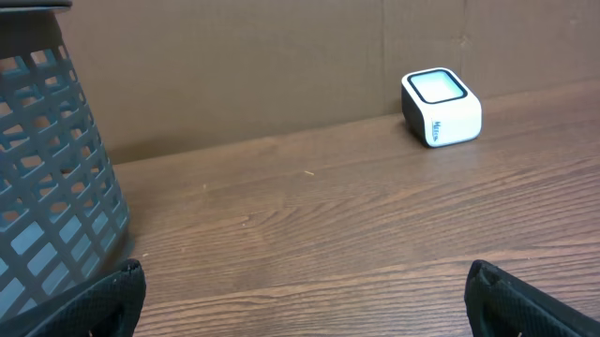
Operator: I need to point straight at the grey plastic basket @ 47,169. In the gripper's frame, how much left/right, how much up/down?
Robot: 22.0 centimetres left, then 4.3 centimetres down.
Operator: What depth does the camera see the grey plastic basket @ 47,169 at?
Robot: 26.0 centimetres.
